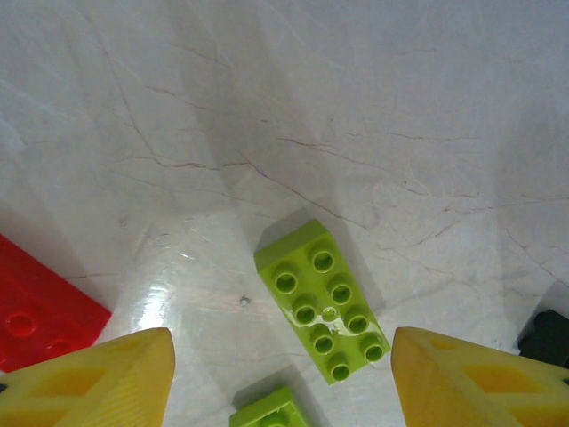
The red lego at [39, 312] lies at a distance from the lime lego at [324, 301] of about 10 cm.
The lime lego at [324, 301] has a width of 3 cm.
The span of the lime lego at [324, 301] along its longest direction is 6 cm.
